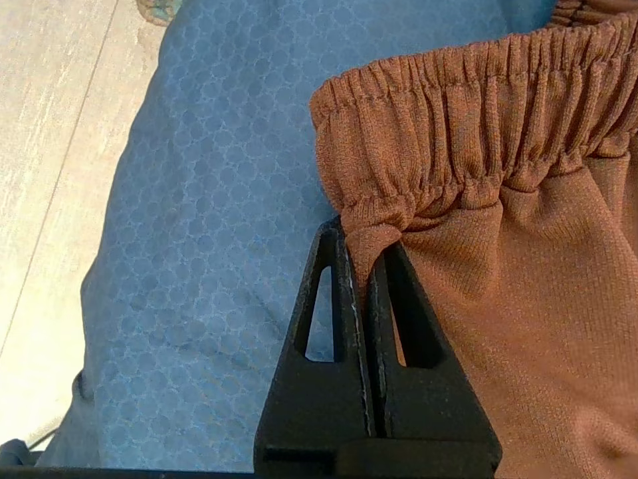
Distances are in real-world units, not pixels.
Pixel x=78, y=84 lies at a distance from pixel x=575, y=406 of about 85.5 centimetres.
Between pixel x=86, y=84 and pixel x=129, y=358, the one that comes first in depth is pixel x=129, y=358.
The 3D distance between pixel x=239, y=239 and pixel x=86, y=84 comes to 75.1 centimetres.
